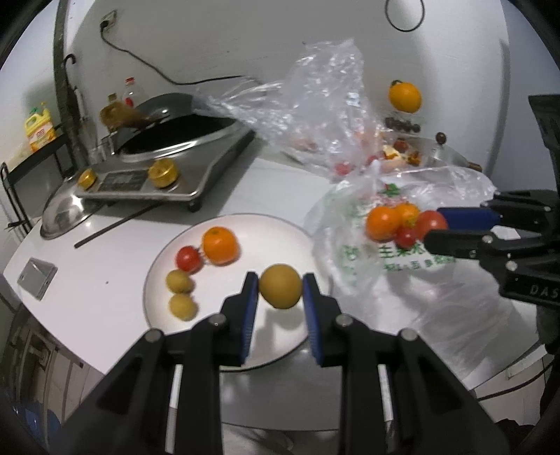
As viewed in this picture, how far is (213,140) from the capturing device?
1.114 feet

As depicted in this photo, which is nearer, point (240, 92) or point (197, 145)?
point (197, 145)

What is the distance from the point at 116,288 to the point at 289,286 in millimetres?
232

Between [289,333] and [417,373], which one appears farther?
[289,333]

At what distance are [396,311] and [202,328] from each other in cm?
18.5

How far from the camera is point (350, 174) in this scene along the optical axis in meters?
0.362

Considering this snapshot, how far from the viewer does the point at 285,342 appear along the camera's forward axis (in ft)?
0.498

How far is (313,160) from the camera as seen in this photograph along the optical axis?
1.291 ft

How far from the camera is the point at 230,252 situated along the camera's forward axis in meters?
0.216

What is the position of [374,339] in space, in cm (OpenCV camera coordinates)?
(3.8, 4.5, 7.1)

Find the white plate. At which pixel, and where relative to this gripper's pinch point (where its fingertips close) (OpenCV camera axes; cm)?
[266, 224], offset (-1.4, -3.7, 11.5)

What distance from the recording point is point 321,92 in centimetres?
30.9

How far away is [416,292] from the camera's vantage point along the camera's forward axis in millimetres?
191

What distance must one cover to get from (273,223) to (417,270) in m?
0.184

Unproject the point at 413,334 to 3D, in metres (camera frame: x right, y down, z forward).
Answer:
(0.052, 0.042, 0.063)

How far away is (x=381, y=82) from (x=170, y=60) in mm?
686

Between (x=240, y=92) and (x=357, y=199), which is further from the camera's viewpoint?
(x=240, y=92)

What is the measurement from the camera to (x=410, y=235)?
9.03 inches

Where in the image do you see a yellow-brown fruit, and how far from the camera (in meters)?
[280, 286], 0.110 meters
